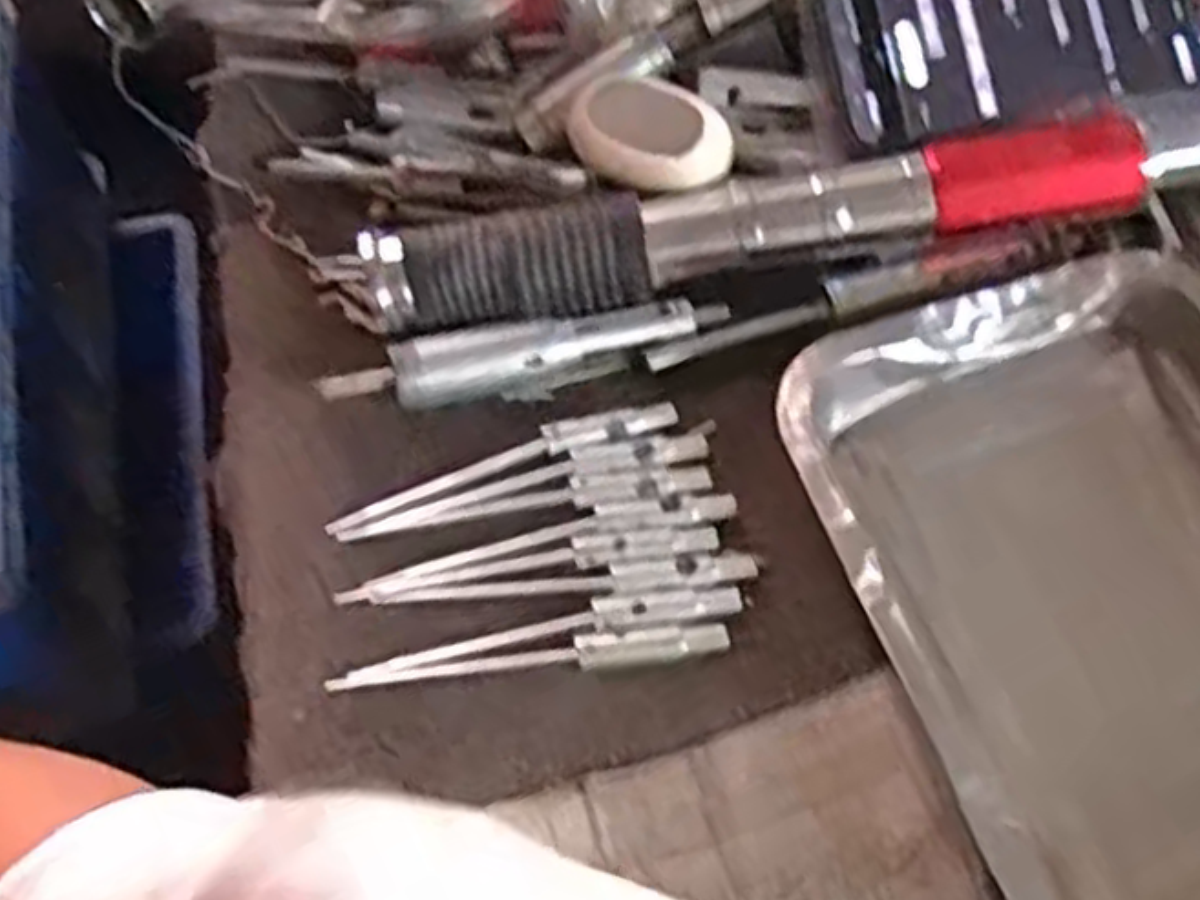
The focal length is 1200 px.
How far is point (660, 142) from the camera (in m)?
0.461
